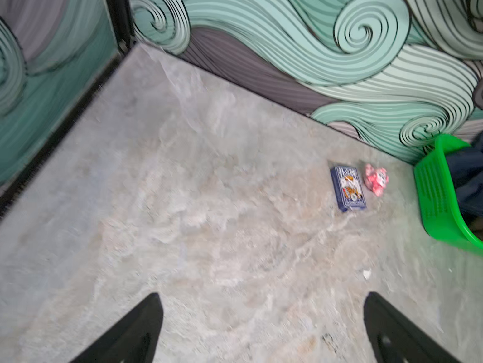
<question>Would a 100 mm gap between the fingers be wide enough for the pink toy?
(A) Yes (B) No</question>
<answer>(A)</answer>
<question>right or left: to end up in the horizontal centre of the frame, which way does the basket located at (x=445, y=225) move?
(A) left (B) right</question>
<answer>(A)</answer>
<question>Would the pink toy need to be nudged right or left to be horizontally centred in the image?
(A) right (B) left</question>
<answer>(B)</answer>
